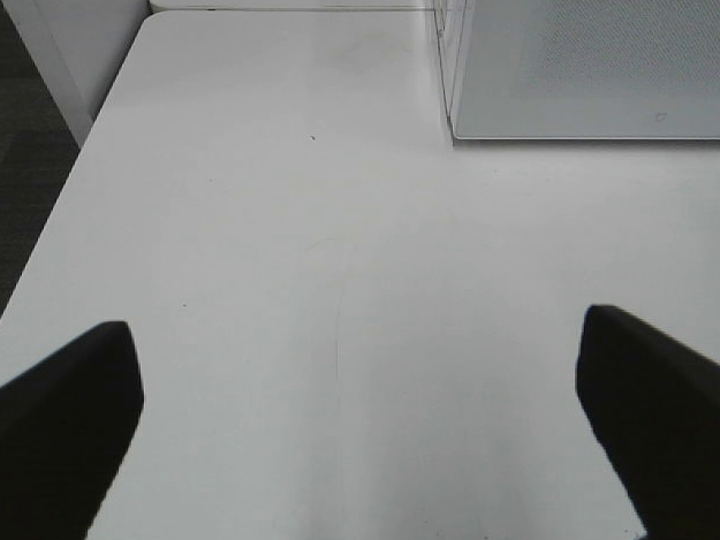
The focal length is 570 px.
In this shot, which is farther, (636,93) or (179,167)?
(179,167)

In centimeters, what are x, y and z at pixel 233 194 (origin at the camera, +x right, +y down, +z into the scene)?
(-11.2, -6.7, 49.9)

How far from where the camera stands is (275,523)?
0.333 metres

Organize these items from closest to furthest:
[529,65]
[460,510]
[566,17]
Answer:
[460,510] < [566,17] < [529,65]

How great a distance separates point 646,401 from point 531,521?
26.6 cm

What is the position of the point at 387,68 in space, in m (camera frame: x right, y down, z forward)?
(0.030, -0.220, 0.614)

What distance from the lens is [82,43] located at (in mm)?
553

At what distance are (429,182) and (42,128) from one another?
1.592 m

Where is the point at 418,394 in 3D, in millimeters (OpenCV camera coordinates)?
(39, 82, 380)

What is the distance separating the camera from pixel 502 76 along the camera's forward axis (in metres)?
0.459

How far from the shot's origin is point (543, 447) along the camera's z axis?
358 mm

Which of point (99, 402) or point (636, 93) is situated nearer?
point (99, 402)

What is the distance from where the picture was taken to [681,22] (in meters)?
0.422

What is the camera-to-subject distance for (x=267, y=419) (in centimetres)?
37.1

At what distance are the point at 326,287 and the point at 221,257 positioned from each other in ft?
0.296

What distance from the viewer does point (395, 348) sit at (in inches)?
15.81

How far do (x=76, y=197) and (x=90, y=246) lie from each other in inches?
2.55

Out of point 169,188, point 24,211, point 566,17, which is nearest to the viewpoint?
point 566,17

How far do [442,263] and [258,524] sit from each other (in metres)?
0.225

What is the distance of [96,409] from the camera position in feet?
0.343

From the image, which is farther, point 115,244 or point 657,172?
point 657,172

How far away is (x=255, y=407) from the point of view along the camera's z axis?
0.376m

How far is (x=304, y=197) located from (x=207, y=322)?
0.143 metres
